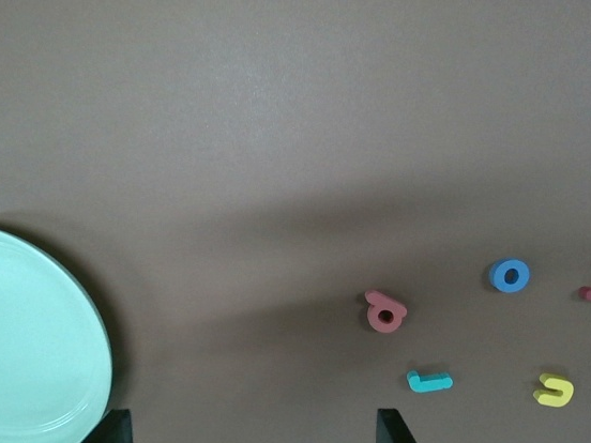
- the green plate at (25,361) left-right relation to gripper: left
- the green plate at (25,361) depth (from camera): 31.8 centimeters
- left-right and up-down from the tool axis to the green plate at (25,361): left 18.8 centimeters, down 2.8 centimeters
